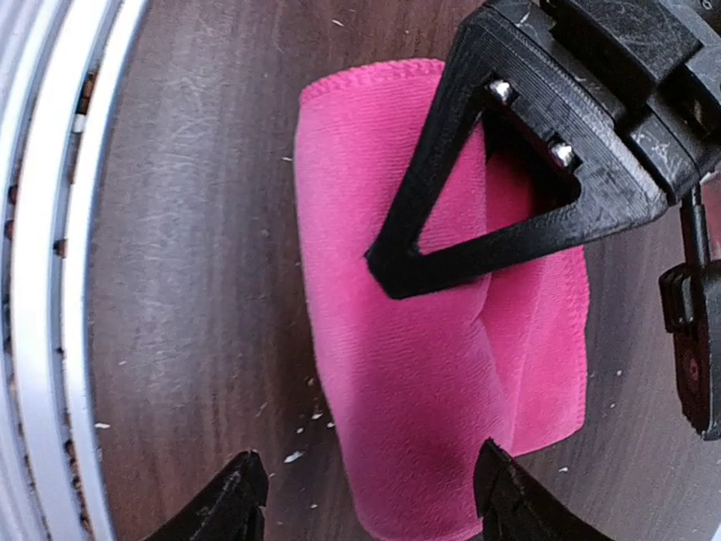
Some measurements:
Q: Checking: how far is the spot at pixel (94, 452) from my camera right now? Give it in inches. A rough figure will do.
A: 5 in
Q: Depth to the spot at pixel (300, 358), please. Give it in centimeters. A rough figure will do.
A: 15 cm
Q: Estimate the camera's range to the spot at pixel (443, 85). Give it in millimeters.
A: 86 mm
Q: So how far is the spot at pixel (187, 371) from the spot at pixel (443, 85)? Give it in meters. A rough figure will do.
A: 0.13 m
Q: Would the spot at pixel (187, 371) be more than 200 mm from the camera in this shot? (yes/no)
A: no
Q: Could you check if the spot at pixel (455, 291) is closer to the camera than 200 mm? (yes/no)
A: yes
